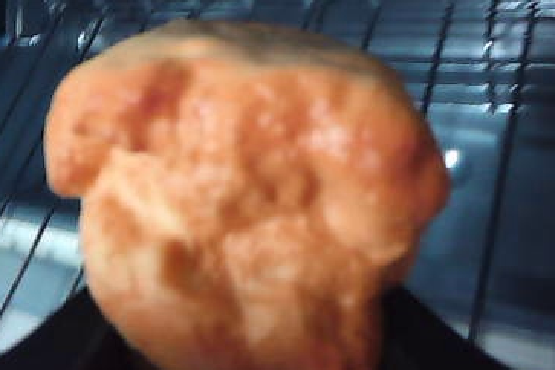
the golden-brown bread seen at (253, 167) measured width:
1.8 inches.
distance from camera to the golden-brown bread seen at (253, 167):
2.9 inches.
